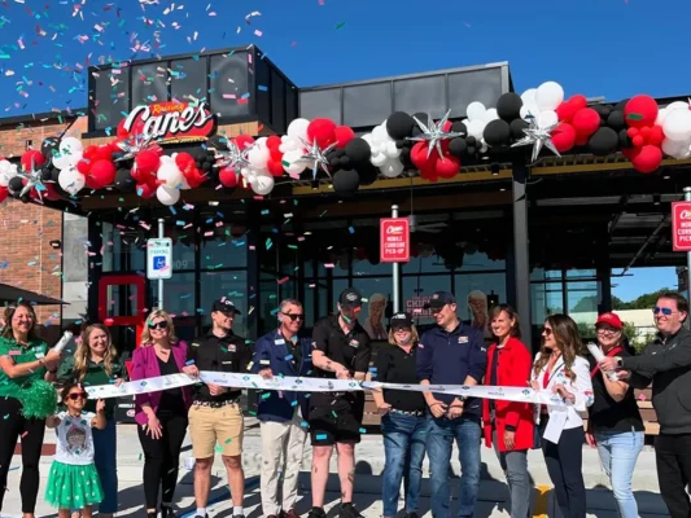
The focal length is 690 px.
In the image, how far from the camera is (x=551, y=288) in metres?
14.8

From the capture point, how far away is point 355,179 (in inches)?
326

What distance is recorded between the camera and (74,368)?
5.88 metres

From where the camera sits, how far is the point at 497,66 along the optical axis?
14.9 meters

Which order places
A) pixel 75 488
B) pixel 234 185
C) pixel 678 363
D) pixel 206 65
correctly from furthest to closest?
pixel 206 65 → pixel 234 185 → pixel 75 488 → pixel 678 363

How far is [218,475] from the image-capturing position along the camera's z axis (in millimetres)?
7734

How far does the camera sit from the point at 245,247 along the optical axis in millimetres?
13370

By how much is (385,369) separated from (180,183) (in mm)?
4533

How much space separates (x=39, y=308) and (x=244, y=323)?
8415mm

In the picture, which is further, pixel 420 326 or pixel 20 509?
pixel 420 326

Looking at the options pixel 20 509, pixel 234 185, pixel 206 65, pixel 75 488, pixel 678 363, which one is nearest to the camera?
pixel 678 363

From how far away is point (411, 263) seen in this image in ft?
47.5

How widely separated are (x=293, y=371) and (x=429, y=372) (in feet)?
3.88

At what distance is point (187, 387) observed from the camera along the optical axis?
6.00 m

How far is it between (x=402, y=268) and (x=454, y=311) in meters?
8.82

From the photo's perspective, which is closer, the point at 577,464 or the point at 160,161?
the point at 577,464

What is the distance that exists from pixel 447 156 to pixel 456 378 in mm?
3337

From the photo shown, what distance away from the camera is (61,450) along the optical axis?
18.2 feet

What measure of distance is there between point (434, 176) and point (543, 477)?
3.54 metres

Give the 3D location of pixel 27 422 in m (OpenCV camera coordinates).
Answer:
(-2.61, 1.35, 5.66)

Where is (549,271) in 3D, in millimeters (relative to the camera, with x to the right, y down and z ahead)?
(4331, 262, 14676)

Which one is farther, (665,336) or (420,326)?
(420,326)

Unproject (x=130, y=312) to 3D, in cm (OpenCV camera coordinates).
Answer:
(-444, 111, 1421)
